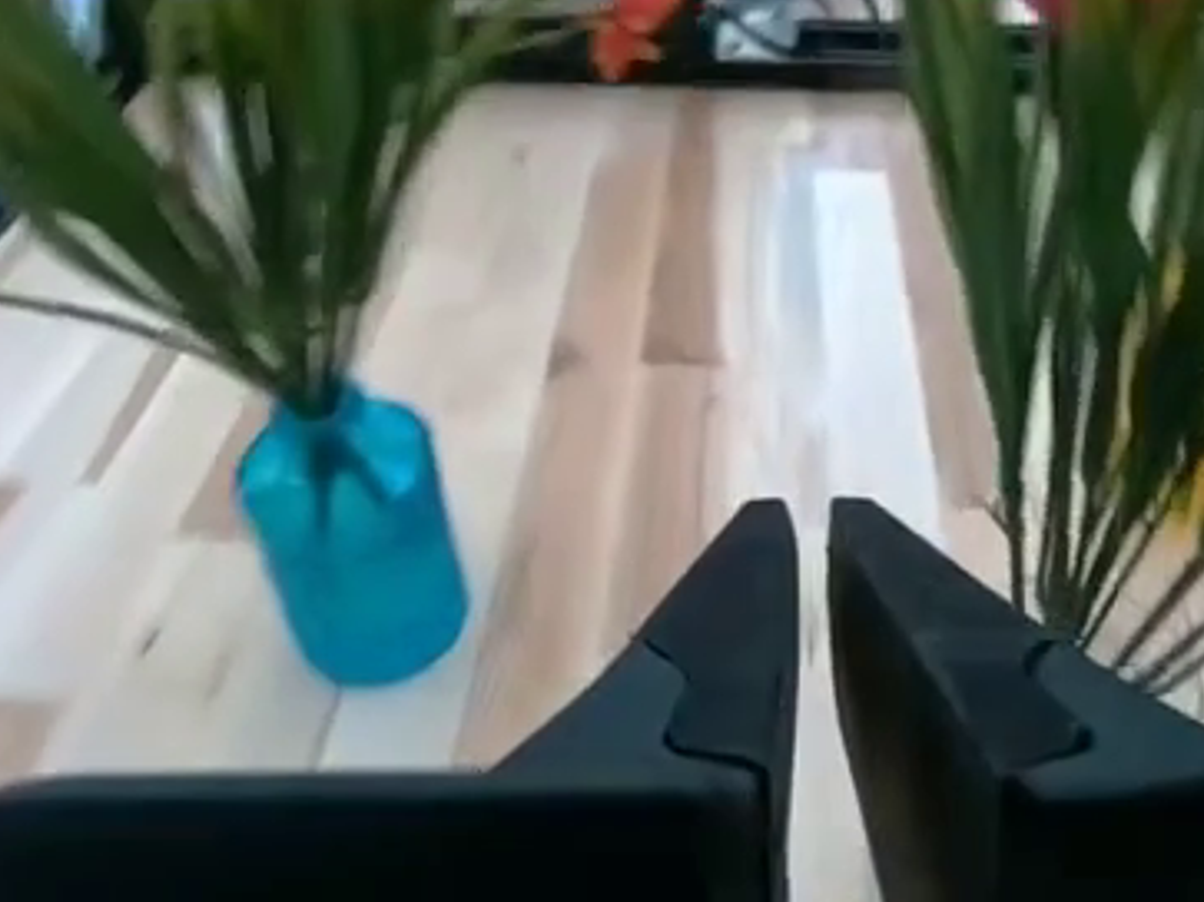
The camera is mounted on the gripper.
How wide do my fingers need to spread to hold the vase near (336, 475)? 2.3in
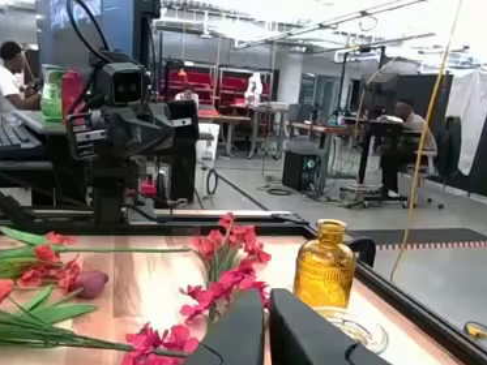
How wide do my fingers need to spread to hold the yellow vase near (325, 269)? 2.4in
